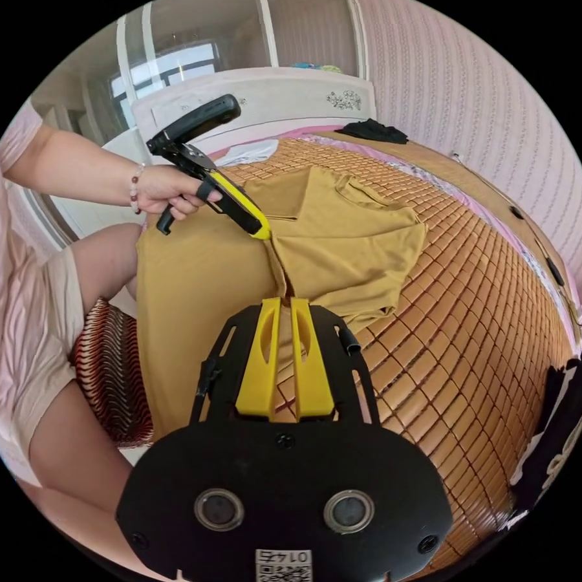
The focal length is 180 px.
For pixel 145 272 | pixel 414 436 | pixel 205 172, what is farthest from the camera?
pixel 145 272

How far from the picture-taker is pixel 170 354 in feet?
0.630

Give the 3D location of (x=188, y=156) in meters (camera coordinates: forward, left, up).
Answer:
(0.159, 0.120, 0.161)

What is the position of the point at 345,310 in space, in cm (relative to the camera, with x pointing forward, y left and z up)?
(19.8, -6.2, -2.2)

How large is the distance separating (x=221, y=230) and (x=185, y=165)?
15.6 centimetres

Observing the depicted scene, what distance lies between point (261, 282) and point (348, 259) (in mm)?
130

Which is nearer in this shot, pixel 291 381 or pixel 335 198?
pixel 291 381

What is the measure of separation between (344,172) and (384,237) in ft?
1.052

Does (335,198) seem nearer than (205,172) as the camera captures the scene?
No

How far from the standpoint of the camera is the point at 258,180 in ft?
1.477

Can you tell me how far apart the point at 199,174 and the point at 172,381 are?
254 mm

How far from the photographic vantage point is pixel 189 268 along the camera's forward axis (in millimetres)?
266

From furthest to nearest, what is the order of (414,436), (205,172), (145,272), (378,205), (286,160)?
(286,160) > (378,205) > (145,272) > (205,172) > (414,436)

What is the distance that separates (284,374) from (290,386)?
0.014 metres

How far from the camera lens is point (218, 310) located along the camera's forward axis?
0.217m

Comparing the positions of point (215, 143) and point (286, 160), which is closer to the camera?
point (286, 160)

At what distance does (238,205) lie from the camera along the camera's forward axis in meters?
0.200

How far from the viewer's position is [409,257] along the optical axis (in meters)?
0.252

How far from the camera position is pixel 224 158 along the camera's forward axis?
0.614 m

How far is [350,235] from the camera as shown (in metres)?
0.296

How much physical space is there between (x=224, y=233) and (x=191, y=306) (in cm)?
15.4

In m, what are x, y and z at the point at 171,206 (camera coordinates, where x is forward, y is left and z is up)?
(0.204, 0.165, 0.119)

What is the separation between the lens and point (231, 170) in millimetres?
552
